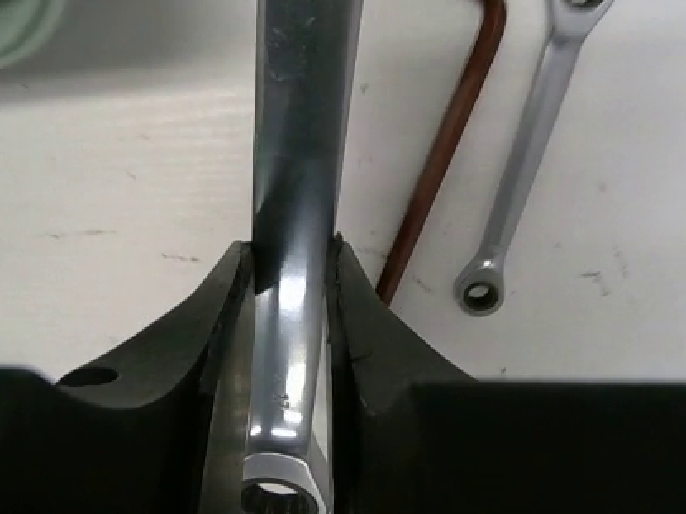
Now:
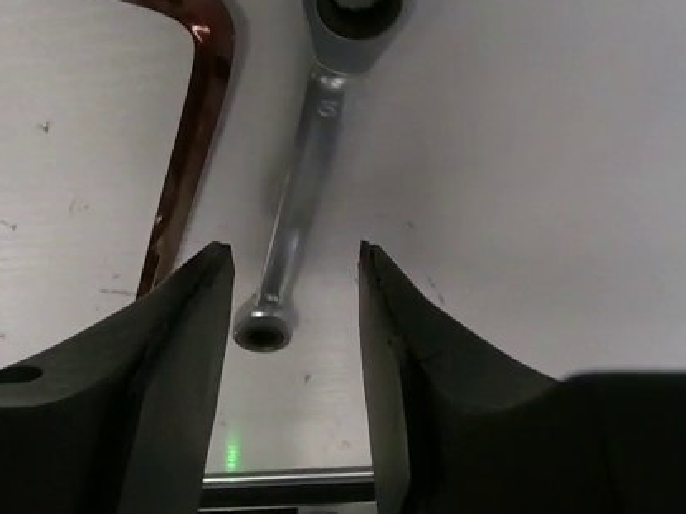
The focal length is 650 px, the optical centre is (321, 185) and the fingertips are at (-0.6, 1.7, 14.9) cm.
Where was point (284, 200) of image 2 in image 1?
[514, 154]
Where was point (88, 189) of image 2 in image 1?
[376, 143]
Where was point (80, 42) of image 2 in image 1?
[409, 20]
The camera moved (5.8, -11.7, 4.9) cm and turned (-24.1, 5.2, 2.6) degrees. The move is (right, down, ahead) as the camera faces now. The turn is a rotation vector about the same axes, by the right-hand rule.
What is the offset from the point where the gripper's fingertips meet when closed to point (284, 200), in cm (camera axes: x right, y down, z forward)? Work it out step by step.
Match in image 1: (514, 154)
Lens distortion: small
Without the rotation = (514, 154) rotated by (24.1, -5.2, -2.6) degrees = (461, -148)
Disparity in y = -148 - 200 = -348 px
Pixels from centre = -148 - 185 = -333 px
Depth = (focal length * move down - pixels from centre * move ahead) / disparity = (650 * (-11.7) - (-333) * 4.9) / (-348) = (-7605 - (-1631.7)) / (-348) = -5973.3 / (-348) = 17.2 cm
Right of the camera = (x - centre x) * depth / focal length = (284 - 321) * 17.2 / 650 = -1.0 cm
Down from the camera = (y - centre y) * depth / focal length = (200 - 185) * 17.2 / 650 = 0.4 cm
From the fingertips = (right, down, depth) - fingertips = (-1.0, 0.4, 17.2) - (-0.6, 1.7, 14.9) = (-0.4, -1.3, 2.3) cm
Would the fingertips close on that exact spot? no
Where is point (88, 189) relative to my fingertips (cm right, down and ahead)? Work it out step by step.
Match in image 1: (376, 143)
Lens distortion: small
Without the rotation = (376, 143) rotated by (24.1, -5.2, -2.6) degrees = (310, -159)
Disparity in y = -159 - 189 = -348 px
Pixels from centre = -159 - 185 = -344 px
Depth = (focal length * move down - pixels from centre * move ahead) / disparity = (650 * (-11.7) - (-344) * 4.9) / (-348) = (-7605 - (-1685.6)) / (-348) = -5919.4 / (-348) = 17.0 cm
Right of the camera = (x - centre x) * depth / focal length = (88 - 321) * 17.0 / 650 = -6.1 cm
Down from the camera = (y - centre y) * depth / focal length = (189 - 185) * 17.0 / 650 = 0.1 cm
From the fingertips = (right, down, depth) - fingertips = (-6.1, 0.1, 17.0) - (-0.6, 1.7, 14.9) = (-5.5, -1.6, 2.1) cm
Would the fingertips close on that exact spot? no
